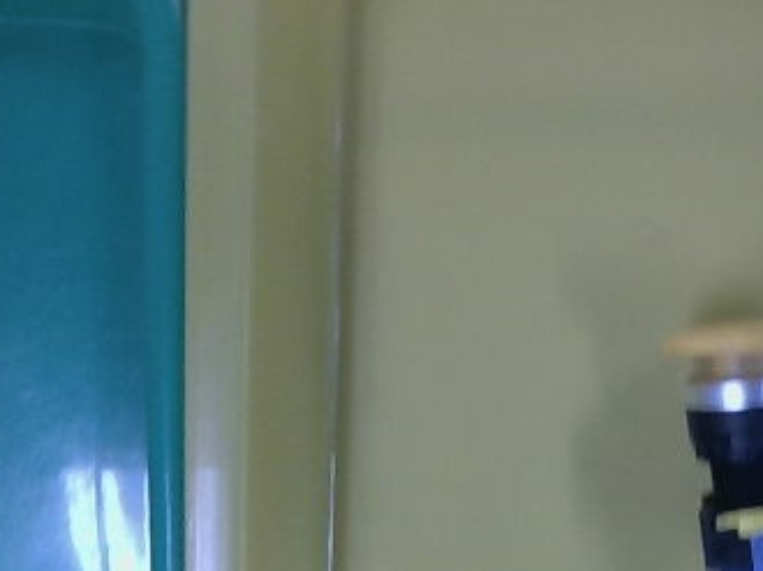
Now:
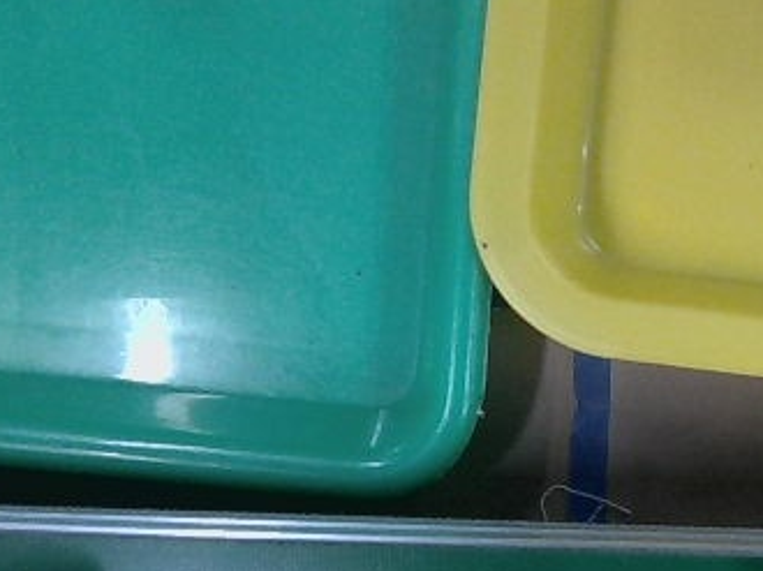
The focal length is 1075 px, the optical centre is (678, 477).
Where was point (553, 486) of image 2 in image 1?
out of view
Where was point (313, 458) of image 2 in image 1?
out of view
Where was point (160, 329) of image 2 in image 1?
out of view
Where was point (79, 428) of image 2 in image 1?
out of view
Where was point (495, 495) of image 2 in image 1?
out of view
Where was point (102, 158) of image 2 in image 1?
out of view
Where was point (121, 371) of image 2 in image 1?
out of view
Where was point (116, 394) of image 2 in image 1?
out of view
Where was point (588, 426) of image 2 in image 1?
out of view
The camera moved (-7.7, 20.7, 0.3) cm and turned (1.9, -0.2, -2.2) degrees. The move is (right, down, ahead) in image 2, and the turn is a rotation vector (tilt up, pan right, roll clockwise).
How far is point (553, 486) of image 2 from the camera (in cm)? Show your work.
Match in image 1: out of view, so can't triangulate
Depth by eye ≈ 29.2 cm
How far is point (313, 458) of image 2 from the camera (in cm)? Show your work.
Match in image 1: out of view, so can't triangulate
Depth by eye ≈ 26.5 cm
